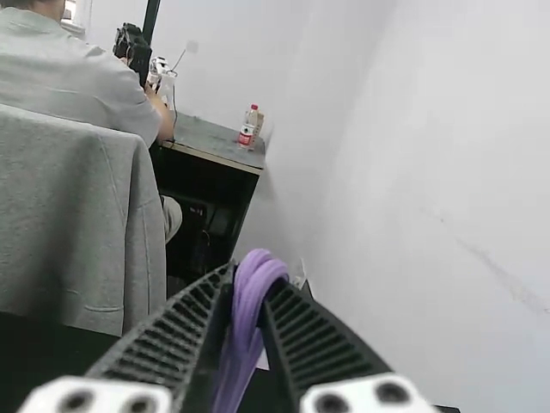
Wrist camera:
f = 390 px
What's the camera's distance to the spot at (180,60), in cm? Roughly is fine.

Around 200 cm.

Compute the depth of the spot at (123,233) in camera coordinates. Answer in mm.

Roughly 739 mm.

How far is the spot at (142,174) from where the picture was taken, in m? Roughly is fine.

Roughly 0.73 m.

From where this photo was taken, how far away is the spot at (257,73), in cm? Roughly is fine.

204 cm or so.

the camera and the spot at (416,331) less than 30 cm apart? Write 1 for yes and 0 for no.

0

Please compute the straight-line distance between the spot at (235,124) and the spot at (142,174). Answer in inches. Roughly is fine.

My estimate is 58 in.

